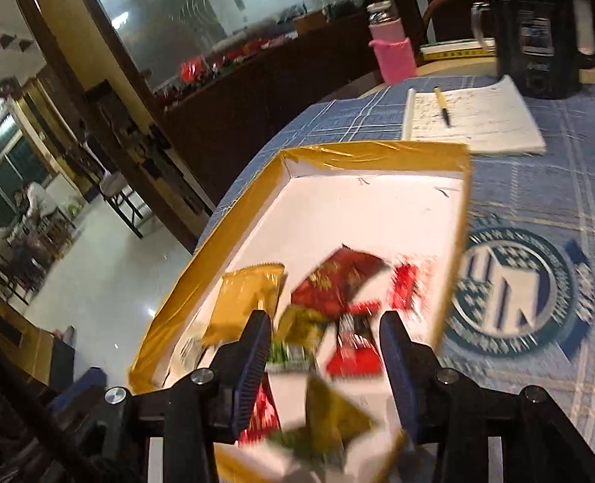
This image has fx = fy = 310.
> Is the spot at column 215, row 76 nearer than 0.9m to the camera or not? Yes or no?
no
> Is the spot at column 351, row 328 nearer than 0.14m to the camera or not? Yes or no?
no
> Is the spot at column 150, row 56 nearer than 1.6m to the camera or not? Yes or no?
yes
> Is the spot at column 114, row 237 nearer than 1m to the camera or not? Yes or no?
no
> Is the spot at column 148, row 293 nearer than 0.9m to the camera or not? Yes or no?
no
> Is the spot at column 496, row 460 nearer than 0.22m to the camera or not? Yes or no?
yes
